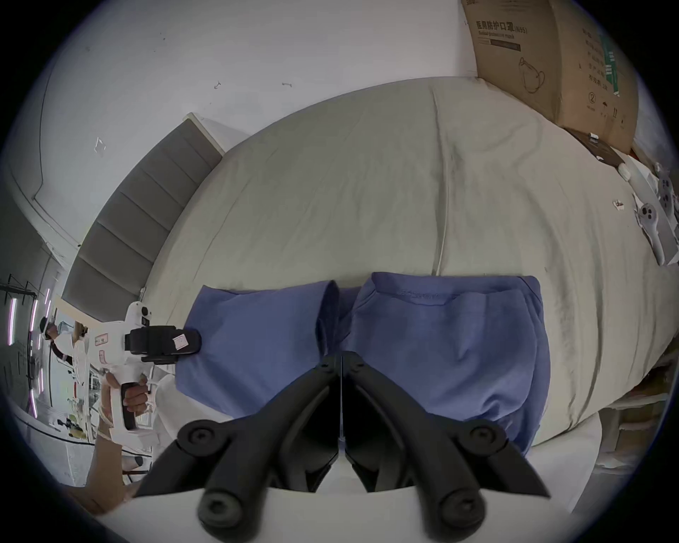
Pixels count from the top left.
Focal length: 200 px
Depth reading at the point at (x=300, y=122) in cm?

64.6

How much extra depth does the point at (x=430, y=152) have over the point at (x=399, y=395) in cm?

22.1

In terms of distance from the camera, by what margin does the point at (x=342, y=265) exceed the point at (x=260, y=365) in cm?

5.4

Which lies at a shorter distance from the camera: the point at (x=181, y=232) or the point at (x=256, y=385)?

point at (x=256, y=385)

